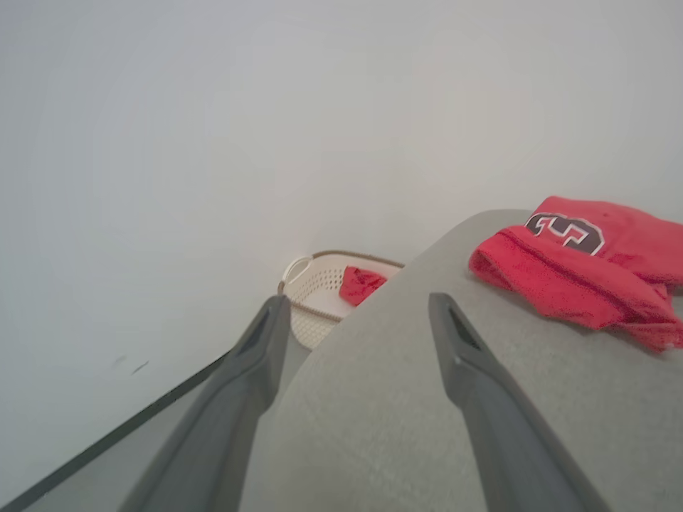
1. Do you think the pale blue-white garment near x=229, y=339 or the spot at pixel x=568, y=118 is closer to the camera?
Not found
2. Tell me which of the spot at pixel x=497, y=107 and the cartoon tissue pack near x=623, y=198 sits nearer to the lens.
No cartoon tissue pack visible
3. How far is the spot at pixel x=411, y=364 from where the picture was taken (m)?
Around 0.299 m
